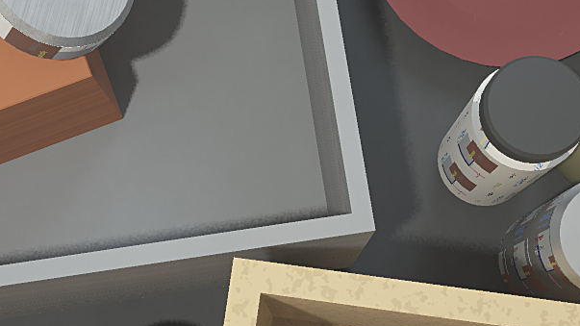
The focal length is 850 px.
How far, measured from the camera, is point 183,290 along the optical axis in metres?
0.553

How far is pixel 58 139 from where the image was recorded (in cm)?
57.3

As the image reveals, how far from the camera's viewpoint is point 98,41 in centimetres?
47.3

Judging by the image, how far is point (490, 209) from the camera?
57.1 cm

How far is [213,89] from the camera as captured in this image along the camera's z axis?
0.587m

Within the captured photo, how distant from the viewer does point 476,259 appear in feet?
1.850

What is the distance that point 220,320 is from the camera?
1.822 ft

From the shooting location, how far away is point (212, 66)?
591mm

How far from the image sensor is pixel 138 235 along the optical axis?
56.5 cm
